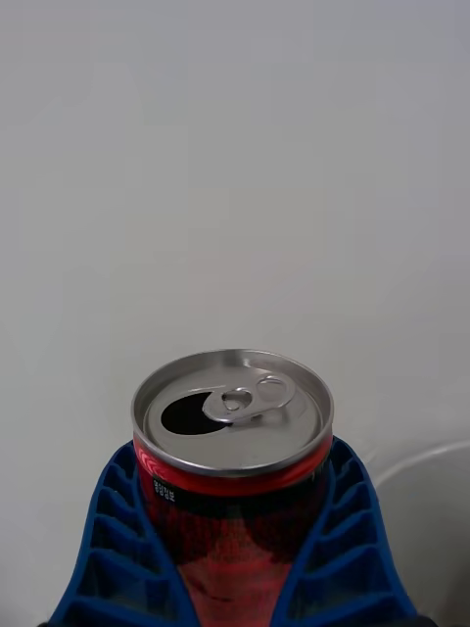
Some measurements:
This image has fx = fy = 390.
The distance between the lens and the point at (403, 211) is 26.2 cm.
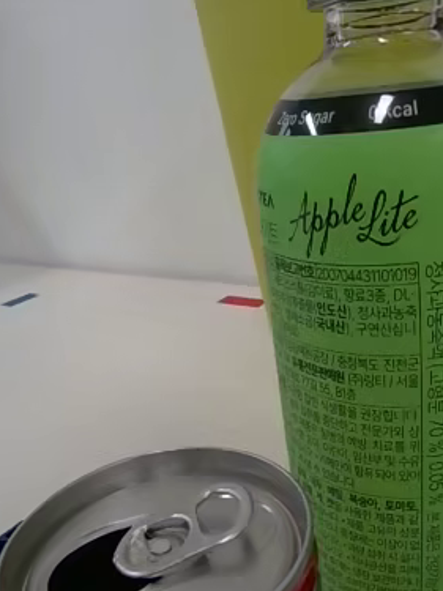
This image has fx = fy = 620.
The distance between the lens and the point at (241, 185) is 33.7 cm.
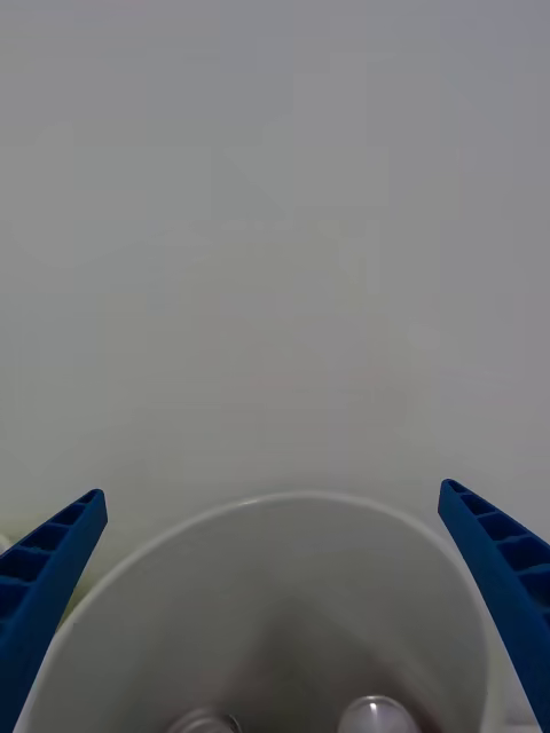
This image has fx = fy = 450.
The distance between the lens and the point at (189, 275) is 26.7 cm.
